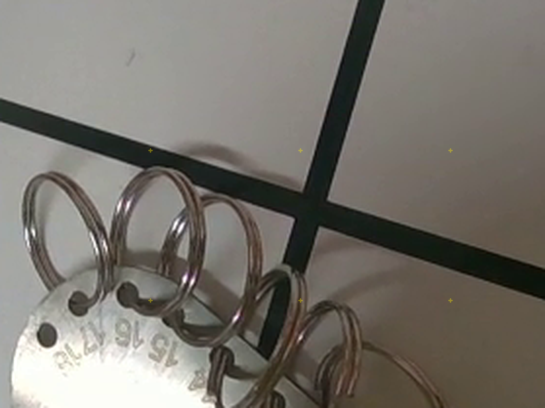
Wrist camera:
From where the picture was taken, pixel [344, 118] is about 114 mm away.
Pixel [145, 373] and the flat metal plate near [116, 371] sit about 5 mm from each other.
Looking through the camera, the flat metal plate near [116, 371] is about 126 mm away.
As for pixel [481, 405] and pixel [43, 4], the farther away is pixel [43, 4].
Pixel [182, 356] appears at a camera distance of 122 mm.
